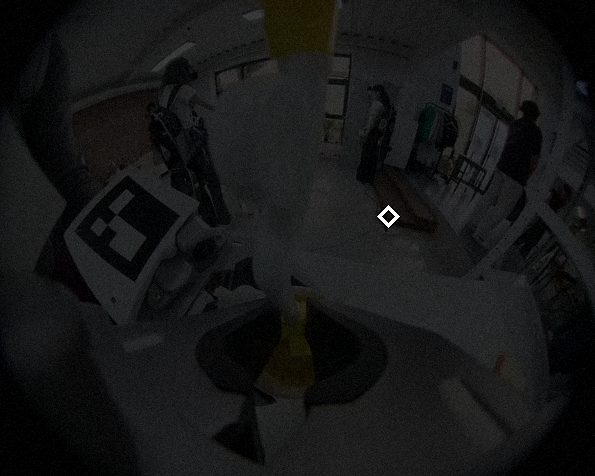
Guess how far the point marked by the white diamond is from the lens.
about 1.45 m
